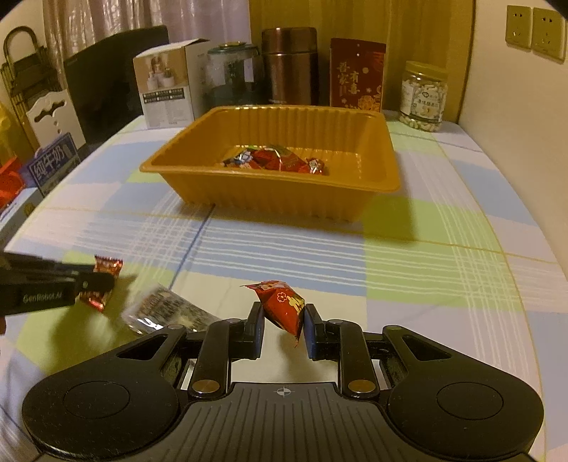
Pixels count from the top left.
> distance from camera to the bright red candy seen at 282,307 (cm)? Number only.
13.3
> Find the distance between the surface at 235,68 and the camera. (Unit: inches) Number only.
16.5
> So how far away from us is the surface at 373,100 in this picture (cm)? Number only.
44.3
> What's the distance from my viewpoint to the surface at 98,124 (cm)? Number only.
70.1
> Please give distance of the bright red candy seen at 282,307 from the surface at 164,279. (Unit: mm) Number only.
149
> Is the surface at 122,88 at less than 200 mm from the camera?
no
